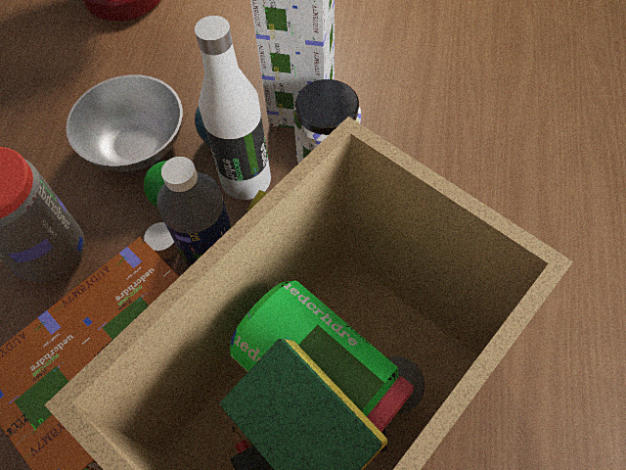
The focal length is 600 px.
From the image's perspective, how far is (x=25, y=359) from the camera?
0.560m

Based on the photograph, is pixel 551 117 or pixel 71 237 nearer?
pixel 71 237

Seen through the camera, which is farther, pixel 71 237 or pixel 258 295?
pixel 71 237

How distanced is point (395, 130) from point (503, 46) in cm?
20.9

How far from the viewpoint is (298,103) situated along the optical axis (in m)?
0.639

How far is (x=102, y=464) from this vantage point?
356 mm

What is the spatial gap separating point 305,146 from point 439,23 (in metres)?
0.319

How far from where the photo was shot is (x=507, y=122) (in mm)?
746

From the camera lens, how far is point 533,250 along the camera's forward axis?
0.416m

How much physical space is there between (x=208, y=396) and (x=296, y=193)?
238 millimetres

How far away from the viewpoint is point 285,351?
16.40 inches

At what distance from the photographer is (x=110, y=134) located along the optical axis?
748 mm

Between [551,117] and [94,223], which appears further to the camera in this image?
[551,117]

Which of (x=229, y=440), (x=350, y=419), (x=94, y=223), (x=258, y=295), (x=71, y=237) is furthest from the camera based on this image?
(x=94, y=223)

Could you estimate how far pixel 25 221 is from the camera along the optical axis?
0.563 m

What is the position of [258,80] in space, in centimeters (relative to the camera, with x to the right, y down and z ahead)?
(-7.2, -20.4, 79.1)

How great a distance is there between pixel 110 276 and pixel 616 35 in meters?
0.724

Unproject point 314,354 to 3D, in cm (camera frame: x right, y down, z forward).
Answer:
(0.1, 8.9, 44.3)

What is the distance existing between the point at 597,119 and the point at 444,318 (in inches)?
13.87

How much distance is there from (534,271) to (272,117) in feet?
1.347

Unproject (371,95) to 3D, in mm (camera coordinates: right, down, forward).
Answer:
(75, -181, 773)

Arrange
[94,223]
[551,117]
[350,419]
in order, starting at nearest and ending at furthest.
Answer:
[350,419] → [94,223] → [551,117]

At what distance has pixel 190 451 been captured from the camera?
0.565 meters
